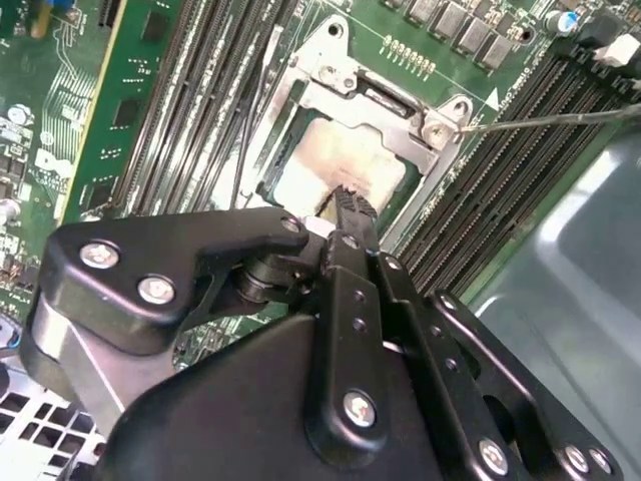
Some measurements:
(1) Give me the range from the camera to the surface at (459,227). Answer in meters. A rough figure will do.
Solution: 0.18 meters.
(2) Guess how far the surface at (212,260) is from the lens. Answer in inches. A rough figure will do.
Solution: 3 inches.
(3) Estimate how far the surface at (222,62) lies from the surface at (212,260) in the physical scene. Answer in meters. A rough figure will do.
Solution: 0.09 meters.
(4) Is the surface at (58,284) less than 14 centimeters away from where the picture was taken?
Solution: Yes.
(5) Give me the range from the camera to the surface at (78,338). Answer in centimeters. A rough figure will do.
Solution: 7 centimeters.
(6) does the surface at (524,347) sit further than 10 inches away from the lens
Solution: No.
